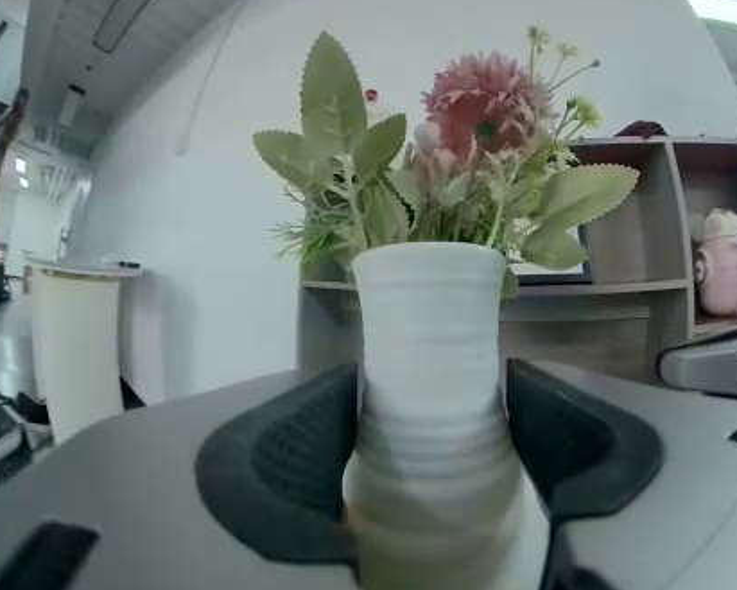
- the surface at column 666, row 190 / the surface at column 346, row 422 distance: 50.5 centimeters.
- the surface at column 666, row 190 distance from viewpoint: 23.2 centimeters.
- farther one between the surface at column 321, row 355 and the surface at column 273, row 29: The surface at column 273, row 29.
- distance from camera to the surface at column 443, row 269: 8.0 centimeters.
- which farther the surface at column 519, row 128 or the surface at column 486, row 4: The surface at column 486, row 4.
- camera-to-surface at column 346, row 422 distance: 9.7 centimeters.
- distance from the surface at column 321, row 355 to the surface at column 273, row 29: 133.8 centimeters.
